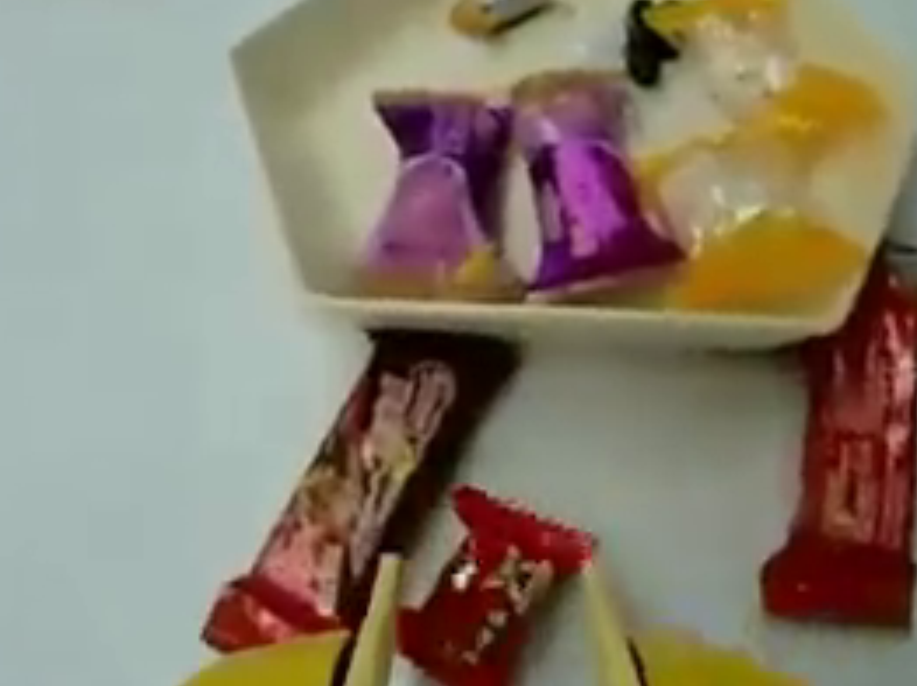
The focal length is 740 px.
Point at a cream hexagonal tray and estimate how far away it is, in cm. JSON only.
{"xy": [365, 36], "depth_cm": 25.4}
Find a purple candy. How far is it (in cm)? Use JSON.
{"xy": [600, 232], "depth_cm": 17.8}
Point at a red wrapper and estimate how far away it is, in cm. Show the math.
Position in the image: (411, 414)
Endpoints: (308, 462), (415, 528)
Size in pixels = √((415 − 308)² + (528 − 462)²) = 126 px
Real size ≈ 2.8 cm
Depth = focal length × real size / size in pixels = 740 × 2.8 / 126 = 16.4 cm
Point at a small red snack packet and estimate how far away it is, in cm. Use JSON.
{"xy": [467, 635], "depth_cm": 14.1}
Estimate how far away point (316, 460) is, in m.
0.162
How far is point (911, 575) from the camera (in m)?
0.136
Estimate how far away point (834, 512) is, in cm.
14.3
